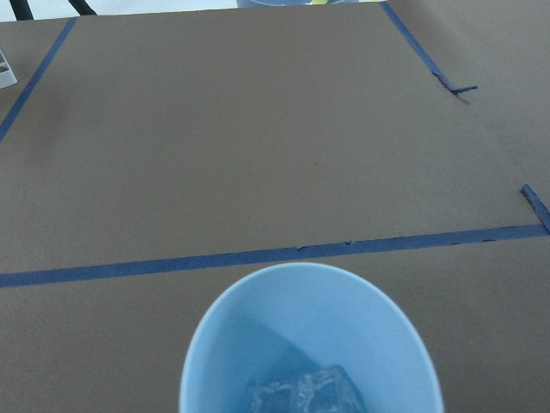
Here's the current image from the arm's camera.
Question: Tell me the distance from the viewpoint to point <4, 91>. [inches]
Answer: Roughly 18.8 inches.

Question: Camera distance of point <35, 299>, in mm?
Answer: About 268 millimeters.

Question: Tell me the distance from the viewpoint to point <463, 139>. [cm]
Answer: Roughly 34.2 centimeters from the viewpoint.

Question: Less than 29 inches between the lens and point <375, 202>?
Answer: yes

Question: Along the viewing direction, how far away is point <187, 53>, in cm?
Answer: 50.5 centimeters from the camera.

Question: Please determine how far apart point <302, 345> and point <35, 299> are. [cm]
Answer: The distance is about 19.0 centimeters.

